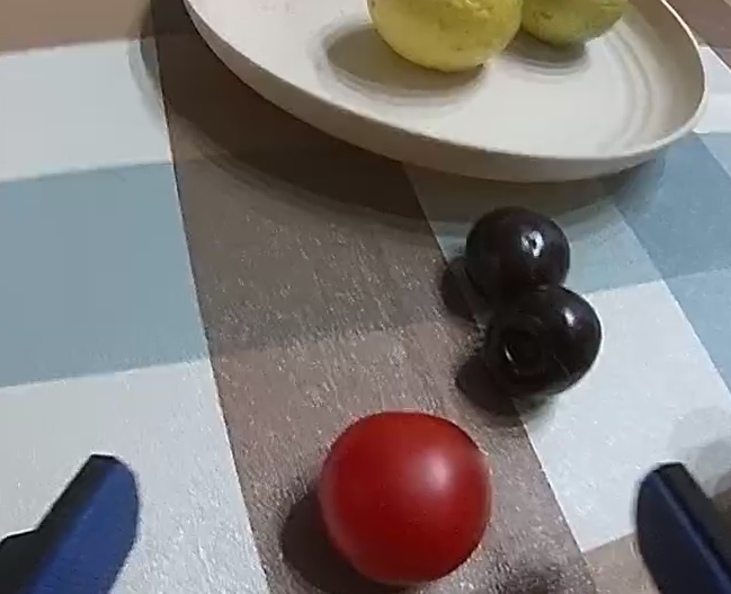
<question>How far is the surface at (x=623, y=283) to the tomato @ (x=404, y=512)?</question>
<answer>11.7 cm</answer>
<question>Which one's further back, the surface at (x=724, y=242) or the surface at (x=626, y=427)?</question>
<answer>the surface at (x=724, y=242)</answer>
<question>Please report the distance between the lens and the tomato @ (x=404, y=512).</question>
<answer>11.9 cm</answer>
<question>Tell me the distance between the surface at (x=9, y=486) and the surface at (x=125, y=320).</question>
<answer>5.1 cm</answer>
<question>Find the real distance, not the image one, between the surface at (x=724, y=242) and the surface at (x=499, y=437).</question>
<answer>12.3 cm</answer>
